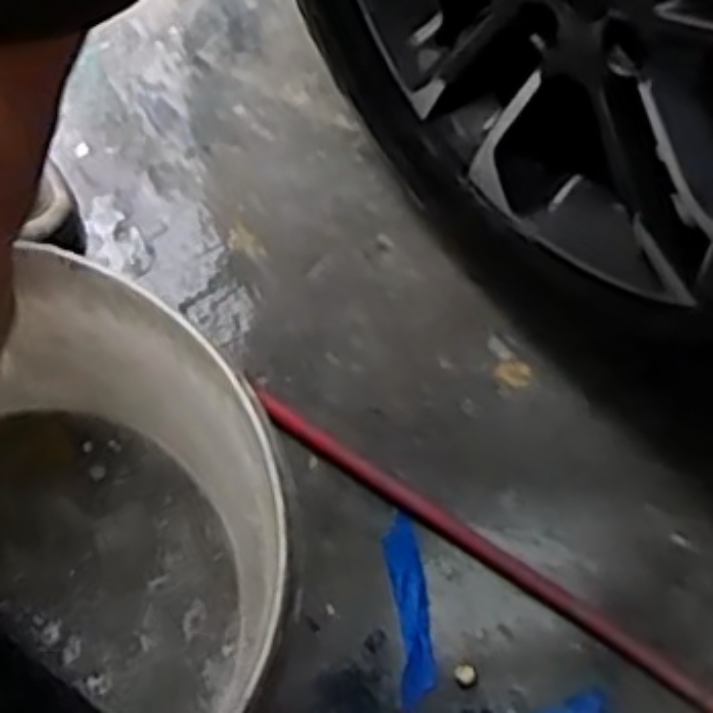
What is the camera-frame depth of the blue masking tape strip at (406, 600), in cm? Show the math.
Opposite edges: (398, 514), (421, 701)
Actual size across the line of sight ~ 14.1 cm
Size in pixels = sqrt((421 - 398)**2 + (701 - 514)**2) = 188 px
Focal length ~ 1150 px
Distance from the camera = focal length * actual size / size in pixels = 1150 * 14.1 / 188 = 86.2 cm
